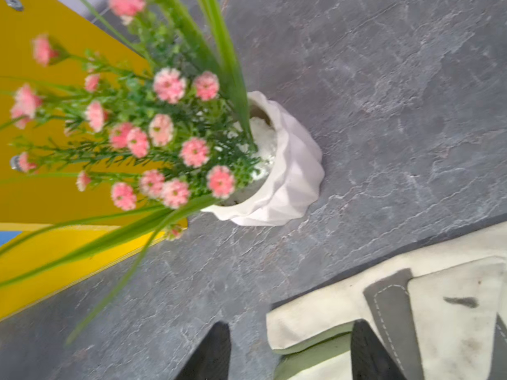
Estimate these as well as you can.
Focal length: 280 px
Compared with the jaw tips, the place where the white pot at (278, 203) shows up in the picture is higher.
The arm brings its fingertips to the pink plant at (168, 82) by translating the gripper 4.1 cm to the left, 7.4 cm up and 3.6 cm forward.
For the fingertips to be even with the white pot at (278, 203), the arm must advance 9.7 cm.
